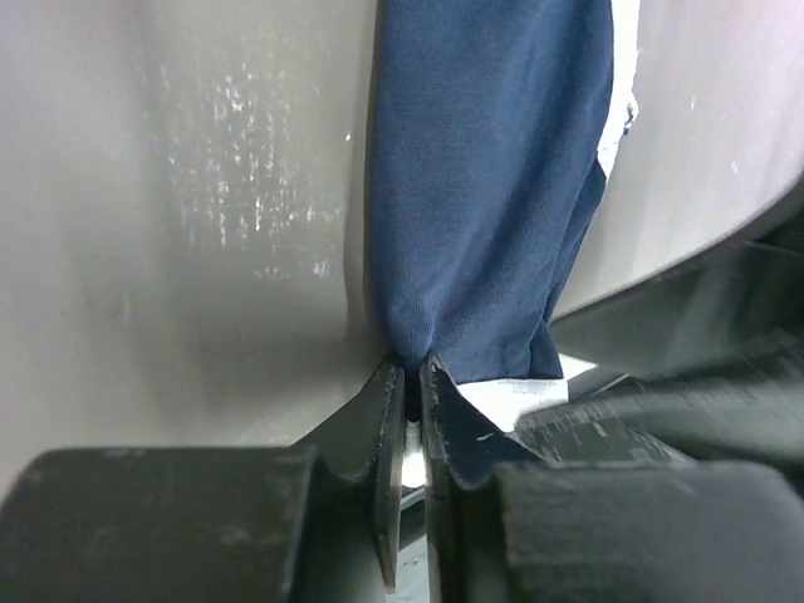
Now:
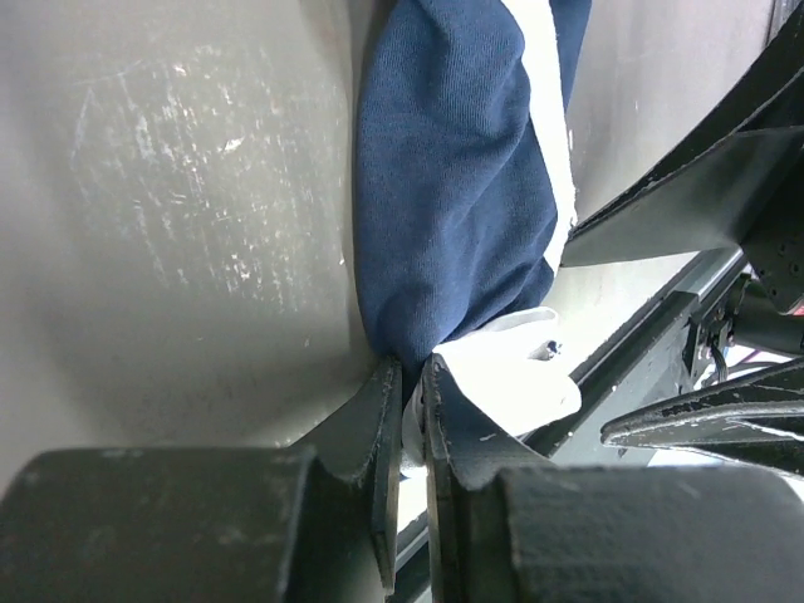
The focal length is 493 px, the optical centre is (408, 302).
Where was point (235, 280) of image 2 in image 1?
[224, 107]
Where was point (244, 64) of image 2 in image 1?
out of view
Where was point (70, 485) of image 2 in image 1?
on the gripper
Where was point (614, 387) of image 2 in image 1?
hidden
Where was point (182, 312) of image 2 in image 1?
[156, 118]
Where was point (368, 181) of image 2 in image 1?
[393, 50]
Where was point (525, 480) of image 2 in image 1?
on the gripper
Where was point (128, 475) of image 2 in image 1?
on the gripper
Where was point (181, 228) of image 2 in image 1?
[173, 18]
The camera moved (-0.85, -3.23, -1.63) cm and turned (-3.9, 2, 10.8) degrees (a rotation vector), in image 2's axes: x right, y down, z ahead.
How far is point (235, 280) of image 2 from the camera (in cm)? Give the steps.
In image 1: (224, 107)
Lens distortion: small
With the camera's turn undone = (224, 107) rotated by (3.9, -2, -10.8) degrees = (161, 106)
Shift in y = 106 − 280 = -174 px
Pixels from centre = 106 − 302 = -196 px
Depth = (focal length × move down − pixels from centre × move ahead) / shift = (493 × (-3.23) − (-196) × (-1.63)) / (-174) = (-1592.39 − 319.48) / (-174) = -1911.87 / (-174) = 11.0 cm
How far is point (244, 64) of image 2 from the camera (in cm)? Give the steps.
In image 1: out of view, so can't triangulate
Depth ≈ 9.8 cm
